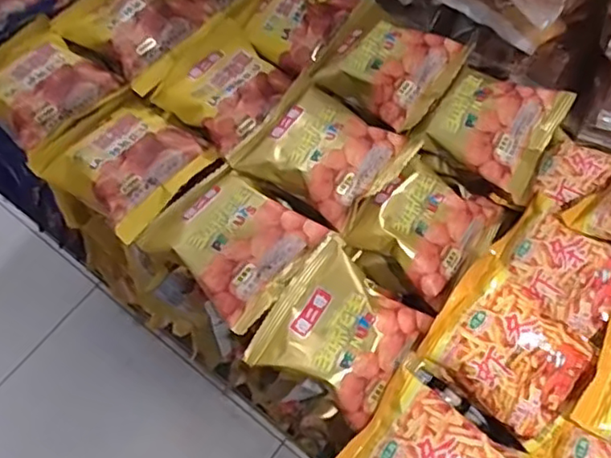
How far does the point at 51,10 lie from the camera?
0.439m

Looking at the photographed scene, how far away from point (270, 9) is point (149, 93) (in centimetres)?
11.0

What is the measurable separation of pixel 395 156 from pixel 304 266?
95 mm

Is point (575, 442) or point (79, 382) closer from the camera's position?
point (575, 442)

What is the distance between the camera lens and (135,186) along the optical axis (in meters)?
0.382

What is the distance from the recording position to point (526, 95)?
1.283 ft

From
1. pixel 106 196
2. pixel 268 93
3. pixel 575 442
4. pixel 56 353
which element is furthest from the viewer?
pixel 56 353

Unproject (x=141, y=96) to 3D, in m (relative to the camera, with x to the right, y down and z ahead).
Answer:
(-0.111, -0.091, 0.417)

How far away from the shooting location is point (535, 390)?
0.331 meters

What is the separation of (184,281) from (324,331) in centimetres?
10.8

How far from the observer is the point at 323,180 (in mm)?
374

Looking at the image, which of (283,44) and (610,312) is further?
(283,44)

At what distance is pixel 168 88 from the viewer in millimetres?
413

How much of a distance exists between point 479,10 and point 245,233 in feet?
0.711

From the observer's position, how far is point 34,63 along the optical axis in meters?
0.413

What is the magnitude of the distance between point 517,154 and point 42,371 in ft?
4.355

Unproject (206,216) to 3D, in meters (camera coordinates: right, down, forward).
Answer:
(-0.060, -0.008, 0.373)

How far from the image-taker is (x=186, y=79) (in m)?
0.413

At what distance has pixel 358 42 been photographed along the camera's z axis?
0.422 meters

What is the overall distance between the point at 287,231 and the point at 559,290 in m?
0.167

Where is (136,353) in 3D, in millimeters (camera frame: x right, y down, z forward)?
(-396, 291, 1468)

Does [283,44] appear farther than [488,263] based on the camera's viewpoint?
Yes

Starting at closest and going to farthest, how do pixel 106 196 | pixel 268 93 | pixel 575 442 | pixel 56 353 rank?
pixel 575 442, pixel 106 196, pixel 268 93, pixel 56 353
